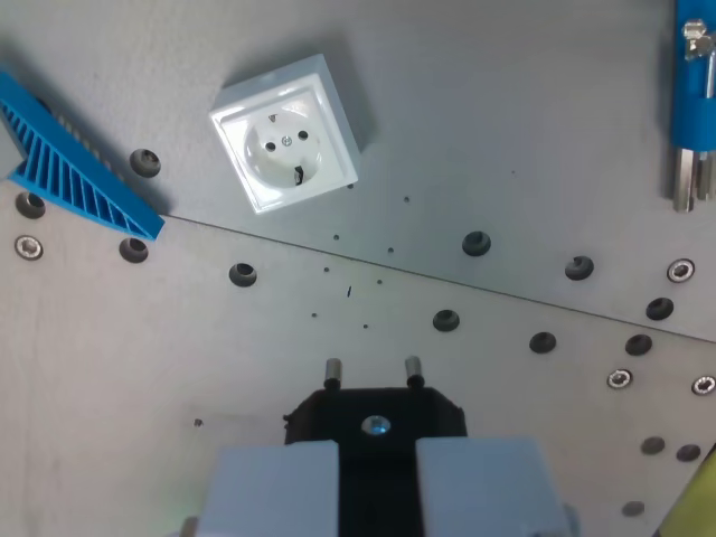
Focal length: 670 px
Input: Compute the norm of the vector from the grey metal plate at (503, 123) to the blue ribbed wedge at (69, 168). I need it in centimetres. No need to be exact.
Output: 24 cm
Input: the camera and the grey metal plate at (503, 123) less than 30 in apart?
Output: yes
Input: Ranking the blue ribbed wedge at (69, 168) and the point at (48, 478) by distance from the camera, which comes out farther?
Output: the point at (48, 478)
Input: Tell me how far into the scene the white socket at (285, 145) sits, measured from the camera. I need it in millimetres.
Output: 372 mm
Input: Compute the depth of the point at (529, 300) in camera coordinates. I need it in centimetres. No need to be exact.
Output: 46 cm
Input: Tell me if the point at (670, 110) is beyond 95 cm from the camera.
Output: no
